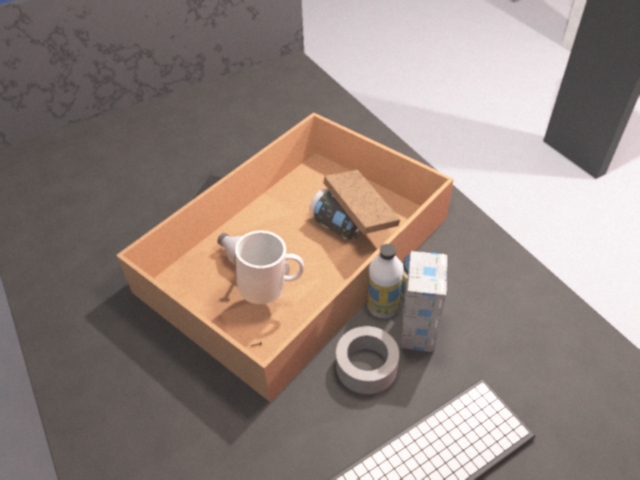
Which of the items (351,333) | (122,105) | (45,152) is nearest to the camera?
(351,333)

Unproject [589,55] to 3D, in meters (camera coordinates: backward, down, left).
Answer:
(-2.139, -0.668, -0.975)

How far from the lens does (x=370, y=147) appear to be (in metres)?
1.392

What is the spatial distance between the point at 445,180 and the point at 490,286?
0.249 meters

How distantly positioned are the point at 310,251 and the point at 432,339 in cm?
35.0

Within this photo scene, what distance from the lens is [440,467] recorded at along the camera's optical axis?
96.6 cm

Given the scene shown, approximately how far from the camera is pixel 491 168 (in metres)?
2.406

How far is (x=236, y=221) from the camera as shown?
138.1 cm

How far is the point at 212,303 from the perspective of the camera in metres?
1.220

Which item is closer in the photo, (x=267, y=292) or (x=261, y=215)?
(x=267, y=292)

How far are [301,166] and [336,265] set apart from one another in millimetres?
343

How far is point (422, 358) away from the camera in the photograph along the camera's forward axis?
1122mm

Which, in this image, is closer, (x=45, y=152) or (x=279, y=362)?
(x=279, y=362)

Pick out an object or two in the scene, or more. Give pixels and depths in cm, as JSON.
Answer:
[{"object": "box", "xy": [361, 202], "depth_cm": 126.7}, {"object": "bottle", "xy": [385, 282], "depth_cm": 110.3}]

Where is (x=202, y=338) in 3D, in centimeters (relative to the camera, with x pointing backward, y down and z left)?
(-111.2, 18.5, 22.1)

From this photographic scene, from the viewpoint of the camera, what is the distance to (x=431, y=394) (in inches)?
42.15

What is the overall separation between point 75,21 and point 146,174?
42.4 cm

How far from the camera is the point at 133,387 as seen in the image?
1097 mm
